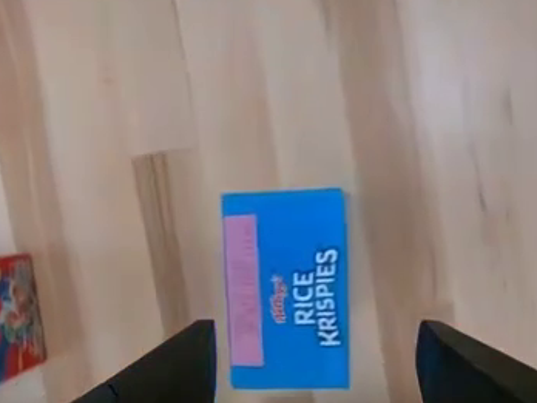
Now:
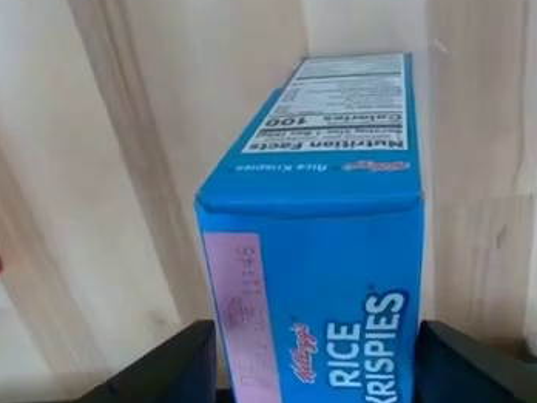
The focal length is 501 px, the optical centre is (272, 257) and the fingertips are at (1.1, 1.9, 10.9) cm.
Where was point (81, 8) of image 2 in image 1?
[140, 179]
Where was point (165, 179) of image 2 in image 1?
[180, 294]
